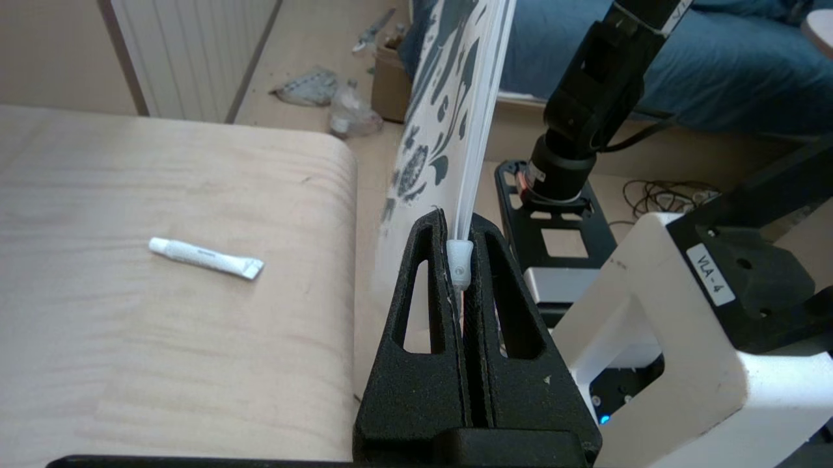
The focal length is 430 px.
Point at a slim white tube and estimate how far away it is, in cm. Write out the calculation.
Location: (205, 258)
Endpoints: (148, 243), (261, 271)
Apparent span = √((261 - 148)² + (271 - 243)²) = 116 px
Physical span ≈ 7.7 cm
Depth = focal length · physical span / apparent span = 430 · 7.7 / 116 = 28.5 cm
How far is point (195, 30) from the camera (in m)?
1.157
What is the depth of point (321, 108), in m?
1.689
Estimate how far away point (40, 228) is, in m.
0.282
